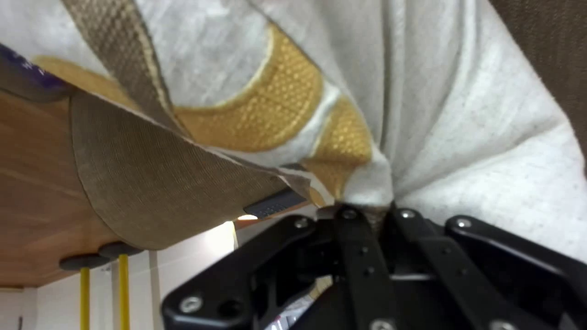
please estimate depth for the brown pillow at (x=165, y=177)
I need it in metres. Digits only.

0.549

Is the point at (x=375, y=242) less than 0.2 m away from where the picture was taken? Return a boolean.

True

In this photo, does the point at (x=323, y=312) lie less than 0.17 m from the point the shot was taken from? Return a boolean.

True

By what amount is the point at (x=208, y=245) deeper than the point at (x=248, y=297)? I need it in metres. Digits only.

2.673

